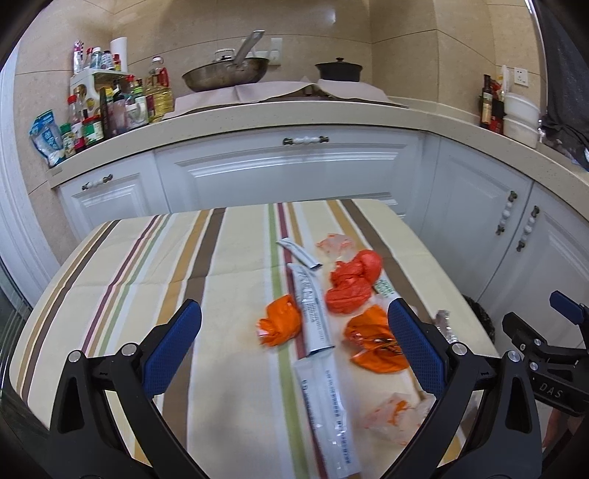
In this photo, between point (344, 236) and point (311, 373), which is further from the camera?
point (344, 236)

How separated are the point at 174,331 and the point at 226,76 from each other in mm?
734

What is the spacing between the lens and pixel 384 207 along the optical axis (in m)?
0.479

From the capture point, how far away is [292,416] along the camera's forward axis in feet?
0.525

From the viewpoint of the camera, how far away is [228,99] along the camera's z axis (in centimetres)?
55.3

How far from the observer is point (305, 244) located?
37.5 centimetres

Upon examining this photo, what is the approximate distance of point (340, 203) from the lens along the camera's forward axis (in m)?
0.496

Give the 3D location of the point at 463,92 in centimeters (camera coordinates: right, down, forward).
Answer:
(68.1, -58.8, 58.2)

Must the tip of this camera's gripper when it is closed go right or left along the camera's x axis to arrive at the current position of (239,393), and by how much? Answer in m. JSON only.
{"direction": "left", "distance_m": 0.055}

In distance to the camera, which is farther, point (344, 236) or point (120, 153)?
point (120, 153)

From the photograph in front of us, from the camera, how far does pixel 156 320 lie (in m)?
0.247

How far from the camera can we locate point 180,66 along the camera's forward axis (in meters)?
0.731

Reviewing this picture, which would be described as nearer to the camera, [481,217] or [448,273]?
[481,217]

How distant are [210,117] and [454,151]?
0.669 meters

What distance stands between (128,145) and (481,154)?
2.967 ft

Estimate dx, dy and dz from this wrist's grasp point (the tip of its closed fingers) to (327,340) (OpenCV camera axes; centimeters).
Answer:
(3.2, 6.5, 7.3)

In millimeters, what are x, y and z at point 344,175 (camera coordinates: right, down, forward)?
(141, -181, 634)

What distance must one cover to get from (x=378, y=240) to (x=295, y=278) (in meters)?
0.181

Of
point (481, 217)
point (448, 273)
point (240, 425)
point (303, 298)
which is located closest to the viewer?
point (240, 425)

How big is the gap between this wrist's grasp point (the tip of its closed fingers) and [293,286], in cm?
17.1

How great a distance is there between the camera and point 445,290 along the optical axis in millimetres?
270

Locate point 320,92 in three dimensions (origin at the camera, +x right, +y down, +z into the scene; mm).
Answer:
(68, -398, 527)

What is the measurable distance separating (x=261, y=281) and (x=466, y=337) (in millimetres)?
286

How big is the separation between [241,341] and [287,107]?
49.1cm

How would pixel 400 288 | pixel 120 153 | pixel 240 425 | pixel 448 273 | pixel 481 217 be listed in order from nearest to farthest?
1. pixel 240 425
2. pixel 400 288
3. pixel 120 153
4. pixel 481 217
5. pixel 448 273

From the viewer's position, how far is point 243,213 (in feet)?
1.553

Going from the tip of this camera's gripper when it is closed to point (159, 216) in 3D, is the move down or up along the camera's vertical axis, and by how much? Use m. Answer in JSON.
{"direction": "up", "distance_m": 0.087}
